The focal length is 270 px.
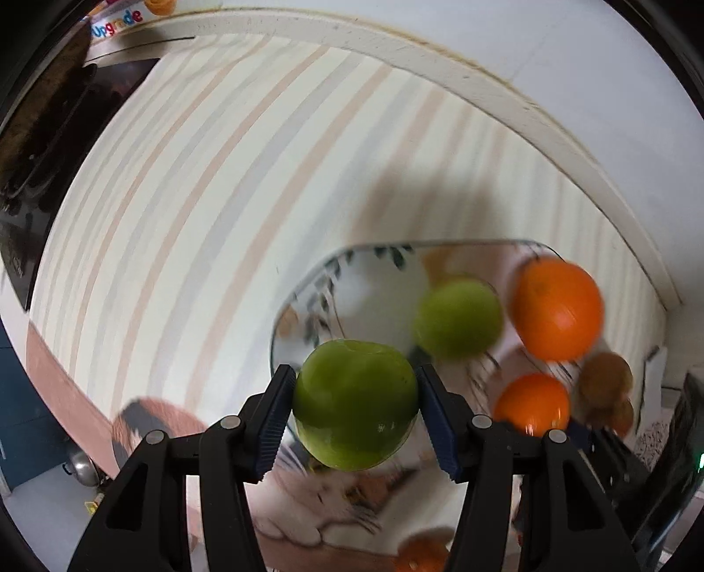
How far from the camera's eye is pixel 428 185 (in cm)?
21.1

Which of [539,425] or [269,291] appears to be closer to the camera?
[539,425]

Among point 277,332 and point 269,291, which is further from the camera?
point 269,291

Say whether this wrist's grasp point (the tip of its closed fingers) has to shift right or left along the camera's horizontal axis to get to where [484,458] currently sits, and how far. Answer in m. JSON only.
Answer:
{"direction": "right", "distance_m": 0.035}

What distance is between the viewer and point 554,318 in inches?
5.55

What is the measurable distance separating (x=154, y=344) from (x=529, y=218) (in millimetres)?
368

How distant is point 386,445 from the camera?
3.73 inches

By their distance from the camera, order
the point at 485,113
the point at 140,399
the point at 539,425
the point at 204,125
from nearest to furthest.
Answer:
the point at 539,425
the point at 140,399
the point at 204,125
the point at 485,113

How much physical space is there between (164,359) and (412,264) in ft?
0.69

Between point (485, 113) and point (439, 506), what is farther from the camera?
point (485, 113)

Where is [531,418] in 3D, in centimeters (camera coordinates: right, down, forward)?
(11.7, 7.8, 13.6)

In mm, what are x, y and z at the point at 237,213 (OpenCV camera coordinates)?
(-93, -68, 194)

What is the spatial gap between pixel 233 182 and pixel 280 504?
11.02 inches

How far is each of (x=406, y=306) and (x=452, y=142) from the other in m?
0.17

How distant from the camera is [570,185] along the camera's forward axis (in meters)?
0.23

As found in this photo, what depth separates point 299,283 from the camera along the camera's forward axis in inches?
7.69

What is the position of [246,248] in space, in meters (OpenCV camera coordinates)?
(-0.082, -0.038, 0.193)

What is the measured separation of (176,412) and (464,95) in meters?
0.42

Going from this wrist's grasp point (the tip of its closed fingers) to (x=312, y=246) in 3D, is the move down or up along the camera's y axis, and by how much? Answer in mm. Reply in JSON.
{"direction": "up", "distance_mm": 74}

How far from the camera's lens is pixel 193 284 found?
0.19 m

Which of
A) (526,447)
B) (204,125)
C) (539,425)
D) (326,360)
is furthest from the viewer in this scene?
(204,125)

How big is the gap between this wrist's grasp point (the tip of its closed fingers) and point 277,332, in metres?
0.06

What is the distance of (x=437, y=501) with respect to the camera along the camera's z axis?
0.635 ft

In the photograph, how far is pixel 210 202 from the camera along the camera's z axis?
0.19m

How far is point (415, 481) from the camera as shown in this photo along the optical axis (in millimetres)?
193

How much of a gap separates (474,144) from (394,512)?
362mm

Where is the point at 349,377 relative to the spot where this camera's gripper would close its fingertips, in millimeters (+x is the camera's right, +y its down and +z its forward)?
(-1, -6, -35)
